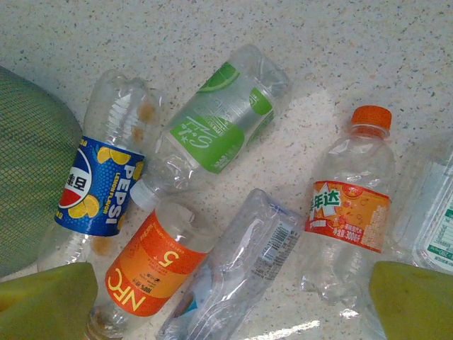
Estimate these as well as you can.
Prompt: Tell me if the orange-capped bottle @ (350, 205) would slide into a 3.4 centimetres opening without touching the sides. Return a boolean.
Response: false

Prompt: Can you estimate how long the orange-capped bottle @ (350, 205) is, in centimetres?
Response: I make the orange-capped bottle @ (350, 205) about 15.3 centimetres.

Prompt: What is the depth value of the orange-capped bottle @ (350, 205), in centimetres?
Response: The camera is 19.7 centimetres from the orange-capped bottle @ (350, 205).

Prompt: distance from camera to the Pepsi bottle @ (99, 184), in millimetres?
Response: About 228 millimetres from the camera.

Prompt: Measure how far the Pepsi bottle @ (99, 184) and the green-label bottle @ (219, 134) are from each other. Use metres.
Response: Somewhere around 0.108 metres.

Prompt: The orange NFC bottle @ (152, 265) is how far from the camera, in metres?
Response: Maybe 0.208 metres.

